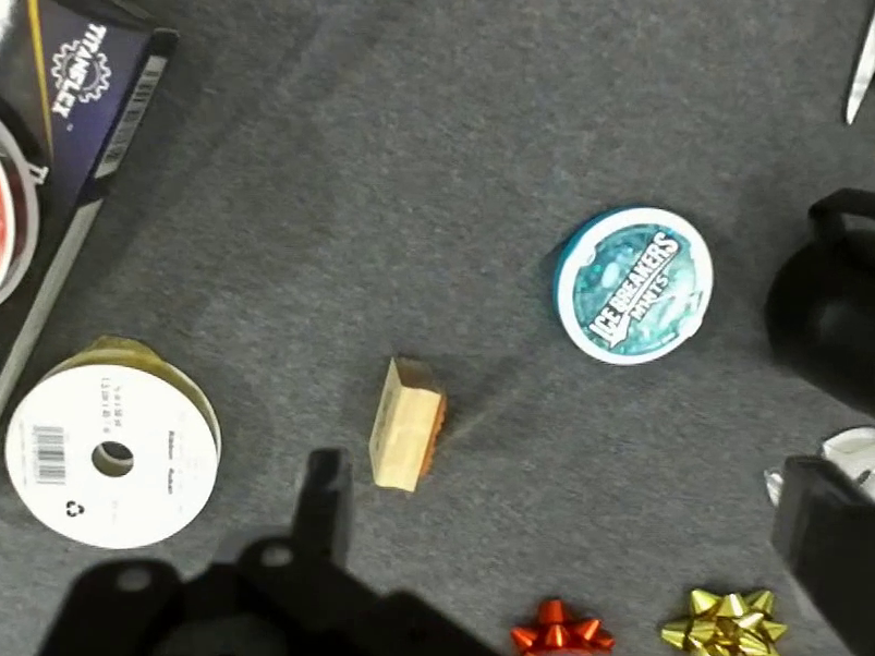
<question>If I add a logo on one half, which half makes it overlap the round mint tin seen at (634, 276), left or right?</question>
<answer>right</answer>
<question>Compared with the right side of the image, does the left side show less or more of the round mint tin seen at (634, 276)?</question>
<answer>less</answer>
